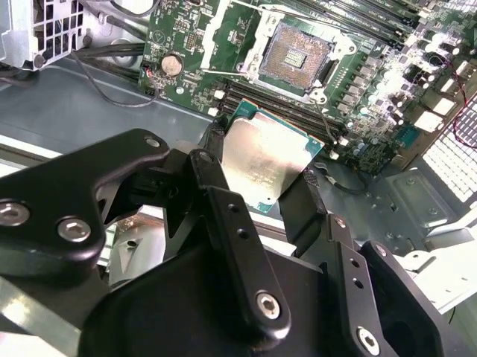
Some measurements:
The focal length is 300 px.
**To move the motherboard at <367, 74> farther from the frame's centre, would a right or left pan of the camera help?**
Left

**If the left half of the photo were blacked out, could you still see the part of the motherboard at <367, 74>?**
Yes

